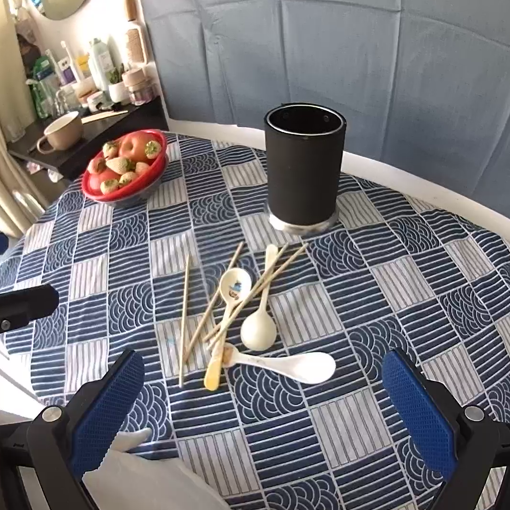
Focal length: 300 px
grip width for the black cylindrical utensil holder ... 9.7 cm
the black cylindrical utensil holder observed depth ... 31.2 cm
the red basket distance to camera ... 45.4 cm
